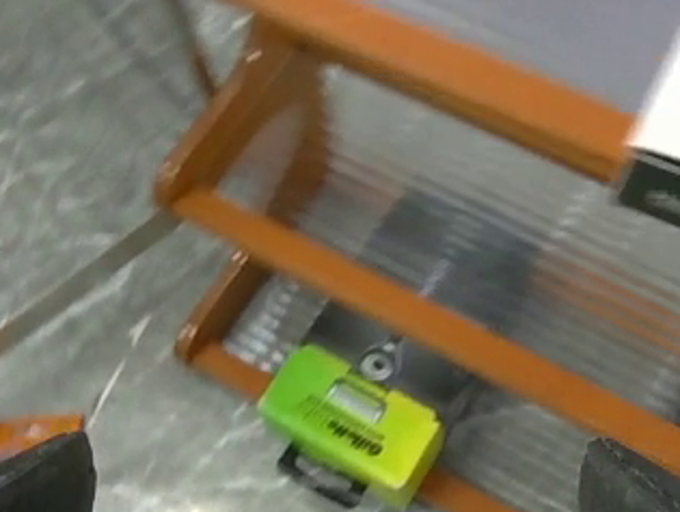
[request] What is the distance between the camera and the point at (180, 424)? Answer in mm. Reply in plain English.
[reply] From the viewpoint of this photo, the point at (180, 424) is 566mm away.
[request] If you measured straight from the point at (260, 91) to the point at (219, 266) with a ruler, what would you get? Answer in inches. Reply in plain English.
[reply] The distance of the point at (260, 91) from the point at (219, 266) is about 6.8in.
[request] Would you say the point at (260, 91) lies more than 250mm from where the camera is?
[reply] yes
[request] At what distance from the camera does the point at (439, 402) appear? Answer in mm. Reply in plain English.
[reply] In camera coordinates, the point at (439, 402) has a depth of 479mm.
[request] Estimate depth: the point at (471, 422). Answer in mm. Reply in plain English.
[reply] In this image, the depth of the point at (471, 422) is roughly 550mm.
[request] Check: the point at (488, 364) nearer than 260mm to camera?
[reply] no
